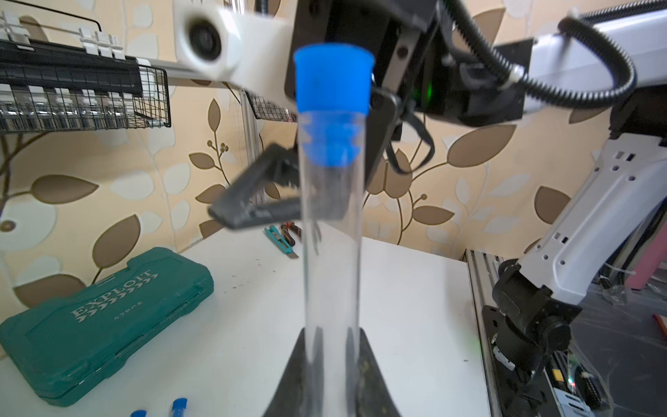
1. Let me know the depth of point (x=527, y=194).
It's about 56.9 centimeters away.
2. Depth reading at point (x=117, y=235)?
50.7 centimeters, roughly.
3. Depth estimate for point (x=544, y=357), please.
It's 33.5 centimeters away.
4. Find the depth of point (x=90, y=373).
Close to 31.5 centimeters.
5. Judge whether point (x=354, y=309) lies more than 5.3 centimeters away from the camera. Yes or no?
Yes.
